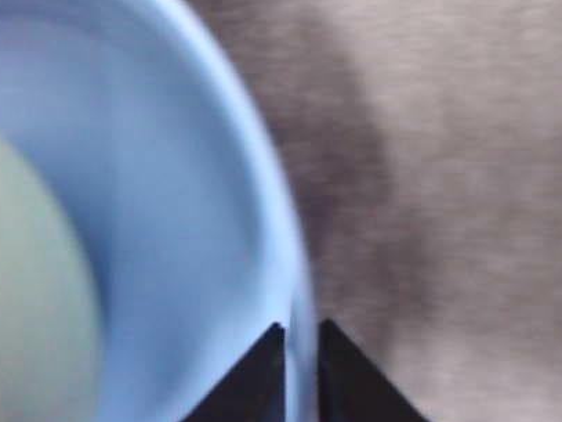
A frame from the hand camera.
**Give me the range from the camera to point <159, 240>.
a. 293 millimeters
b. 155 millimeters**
b.

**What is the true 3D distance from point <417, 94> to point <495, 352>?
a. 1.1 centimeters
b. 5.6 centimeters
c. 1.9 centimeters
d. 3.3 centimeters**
b.

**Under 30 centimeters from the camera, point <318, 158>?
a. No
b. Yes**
b.

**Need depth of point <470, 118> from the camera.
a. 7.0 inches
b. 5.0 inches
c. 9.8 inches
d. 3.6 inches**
b.

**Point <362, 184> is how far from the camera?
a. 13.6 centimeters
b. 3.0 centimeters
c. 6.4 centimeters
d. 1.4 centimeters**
a.

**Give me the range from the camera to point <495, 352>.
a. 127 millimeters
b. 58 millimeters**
a.

